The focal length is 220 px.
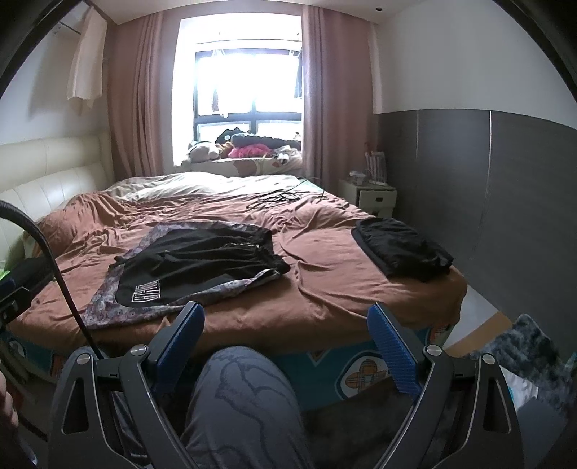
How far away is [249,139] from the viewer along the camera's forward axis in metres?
2.023

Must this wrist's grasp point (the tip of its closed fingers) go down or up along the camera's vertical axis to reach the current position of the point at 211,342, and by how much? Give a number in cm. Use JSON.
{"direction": "down", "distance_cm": 14.4}

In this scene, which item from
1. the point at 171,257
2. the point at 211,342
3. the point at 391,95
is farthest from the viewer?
the point at 391,95

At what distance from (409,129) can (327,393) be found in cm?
196.8

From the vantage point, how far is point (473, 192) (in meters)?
1.098

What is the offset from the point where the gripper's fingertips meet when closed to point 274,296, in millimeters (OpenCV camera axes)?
(-23, 77, 329)

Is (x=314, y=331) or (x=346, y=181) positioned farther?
(x=346, y=181)

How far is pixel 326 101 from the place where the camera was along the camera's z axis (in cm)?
170.1

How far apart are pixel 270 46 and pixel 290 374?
10.024 ft

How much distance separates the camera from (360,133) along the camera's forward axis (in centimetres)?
190.2

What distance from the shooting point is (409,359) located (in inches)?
2.79

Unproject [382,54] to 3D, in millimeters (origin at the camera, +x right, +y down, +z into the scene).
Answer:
(969, -1855, 1558)

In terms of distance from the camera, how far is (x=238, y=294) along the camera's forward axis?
452 millimetres

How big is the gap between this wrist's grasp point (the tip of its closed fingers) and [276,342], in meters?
0.300

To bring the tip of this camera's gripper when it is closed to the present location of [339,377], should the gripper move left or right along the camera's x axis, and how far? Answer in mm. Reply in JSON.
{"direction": "right", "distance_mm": 122}

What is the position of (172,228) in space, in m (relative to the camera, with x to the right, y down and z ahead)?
(-0.394, -0.043, 0.733)

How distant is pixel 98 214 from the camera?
0.909 m

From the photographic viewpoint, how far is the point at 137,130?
145.4 cm

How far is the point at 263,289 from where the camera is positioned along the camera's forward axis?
0.477m

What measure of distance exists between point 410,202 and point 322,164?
32.96 inches

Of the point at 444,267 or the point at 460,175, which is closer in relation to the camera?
the point at 444,267

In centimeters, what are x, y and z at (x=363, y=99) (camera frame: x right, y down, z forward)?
(74.2, -133.8, 178.2)

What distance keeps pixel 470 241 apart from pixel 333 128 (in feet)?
4.717

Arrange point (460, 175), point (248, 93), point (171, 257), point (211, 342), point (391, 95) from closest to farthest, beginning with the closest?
point (211, 342), point (171, 257), point (460, 175), point (391, 95), point (248, 93)

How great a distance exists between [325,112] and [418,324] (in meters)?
1.831

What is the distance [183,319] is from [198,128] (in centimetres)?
279.4

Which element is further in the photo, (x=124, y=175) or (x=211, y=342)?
(x=124, y=175)
